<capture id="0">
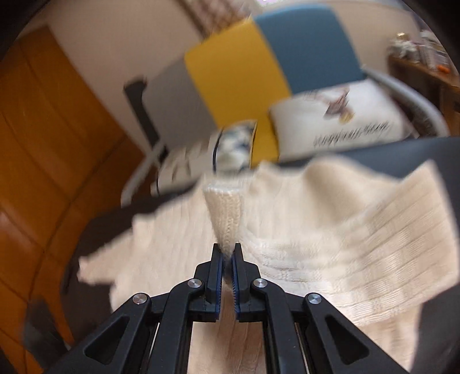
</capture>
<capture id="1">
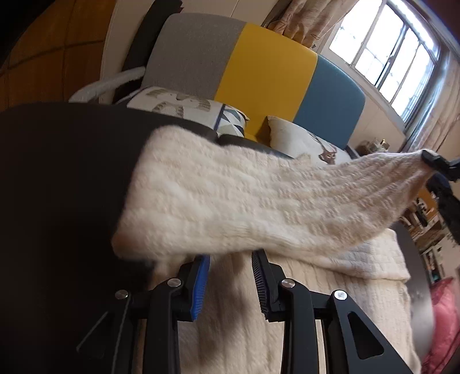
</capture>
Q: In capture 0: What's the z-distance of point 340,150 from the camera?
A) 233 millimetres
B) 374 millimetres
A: A
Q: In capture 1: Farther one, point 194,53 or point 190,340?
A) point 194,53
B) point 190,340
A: A
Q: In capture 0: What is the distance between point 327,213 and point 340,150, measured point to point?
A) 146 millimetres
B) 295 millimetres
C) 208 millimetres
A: A
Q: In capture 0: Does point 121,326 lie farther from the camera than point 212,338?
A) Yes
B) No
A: B
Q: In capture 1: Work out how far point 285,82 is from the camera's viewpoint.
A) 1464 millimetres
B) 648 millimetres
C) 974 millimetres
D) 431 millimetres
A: B
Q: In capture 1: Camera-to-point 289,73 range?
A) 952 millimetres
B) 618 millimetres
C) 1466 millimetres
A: B
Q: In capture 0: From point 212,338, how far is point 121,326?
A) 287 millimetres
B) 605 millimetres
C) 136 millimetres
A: C
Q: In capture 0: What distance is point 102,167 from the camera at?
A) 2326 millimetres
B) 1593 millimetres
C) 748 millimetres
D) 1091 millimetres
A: D
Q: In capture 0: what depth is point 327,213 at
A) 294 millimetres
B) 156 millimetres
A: B
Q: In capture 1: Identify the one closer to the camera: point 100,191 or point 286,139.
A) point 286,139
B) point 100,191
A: B
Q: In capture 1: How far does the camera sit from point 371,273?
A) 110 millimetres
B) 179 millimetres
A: B
